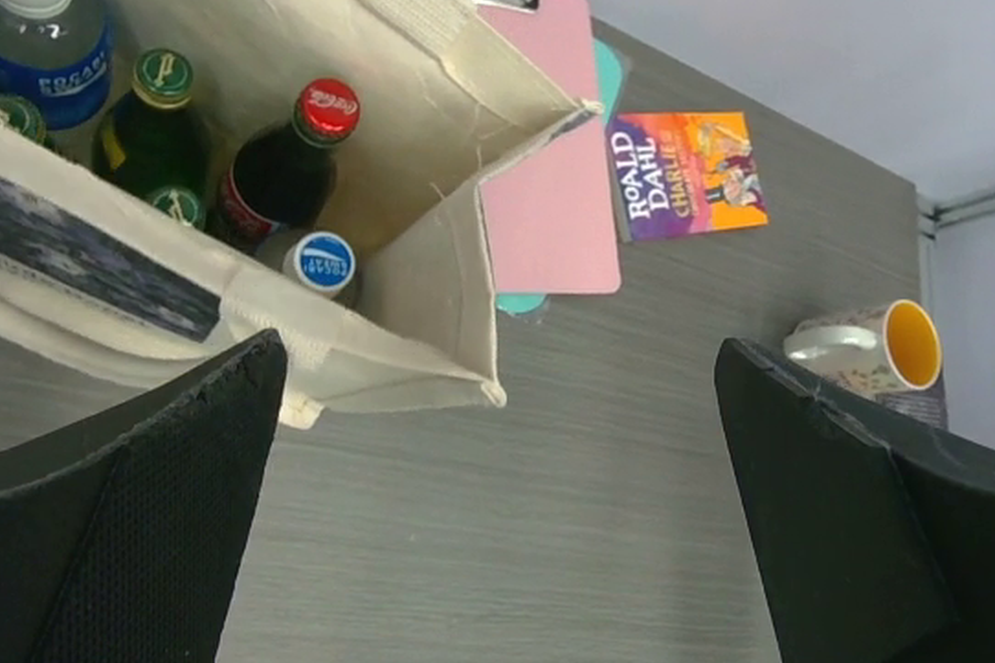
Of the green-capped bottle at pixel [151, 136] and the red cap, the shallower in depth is the red cap.
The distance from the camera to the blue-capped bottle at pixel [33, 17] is 32 cm.
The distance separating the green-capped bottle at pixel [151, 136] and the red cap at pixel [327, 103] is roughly 13 cm.
